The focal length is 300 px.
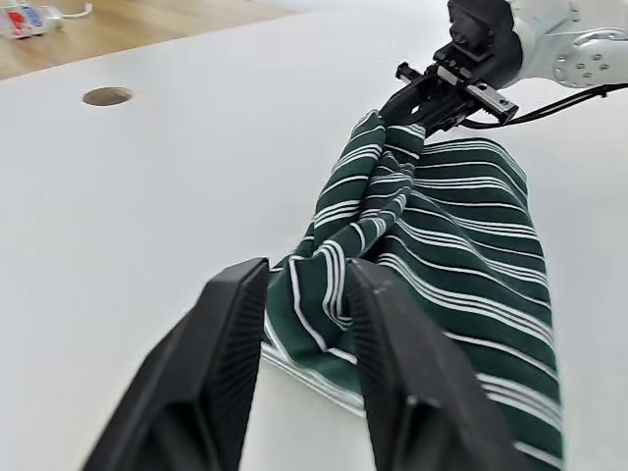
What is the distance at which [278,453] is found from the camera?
0.400ft

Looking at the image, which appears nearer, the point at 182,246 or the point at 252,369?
the point at 252,369

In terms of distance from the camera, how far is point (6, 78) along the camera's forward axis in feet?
1.028

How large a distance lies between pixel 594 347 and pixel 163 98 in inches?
16.37

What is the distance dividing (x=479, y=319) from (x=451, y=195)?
115 mm

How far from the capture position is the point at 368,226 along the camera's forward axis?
0.567 ft

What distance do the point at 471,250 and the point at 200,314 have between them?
0.177 m

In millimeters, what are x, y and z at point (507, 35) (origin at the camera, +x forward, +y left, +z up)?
(213, -138, 156)

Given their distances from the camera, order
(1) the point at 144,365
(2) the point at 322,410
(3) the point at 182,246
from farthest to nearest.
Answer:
(3) the point at 182,246 → (2) the point at 322,410 → (1) the point at 144,365

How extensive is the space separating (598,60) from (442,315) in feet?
0.850

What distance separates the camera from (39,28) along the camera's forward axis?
412 millimetres

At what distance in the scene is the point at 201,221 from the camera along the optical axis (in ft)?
0.674

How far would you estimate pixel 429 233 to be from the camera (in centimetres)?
19.8

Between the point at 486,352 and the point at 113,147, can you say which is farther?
the point at 113,147

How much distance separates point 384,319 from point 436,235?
0.147 m

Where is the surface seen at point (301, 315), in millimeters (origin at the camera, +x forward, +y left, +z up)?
(140, 7, -30)

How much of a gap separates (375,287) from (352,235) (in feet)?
0.301

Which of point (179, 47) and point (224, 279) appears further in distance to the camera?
point (179, 47)

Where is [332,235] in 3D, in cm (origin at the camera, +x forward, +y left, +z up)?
(16.8, -0.9, 0.9)

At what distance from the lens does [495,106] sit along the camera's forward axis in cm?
22.0

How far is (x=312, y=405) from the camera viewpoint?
0.444 ft

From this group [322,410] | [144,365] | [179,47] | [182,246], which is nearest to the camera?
[144,365]

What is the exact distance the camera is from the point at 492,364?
144mm
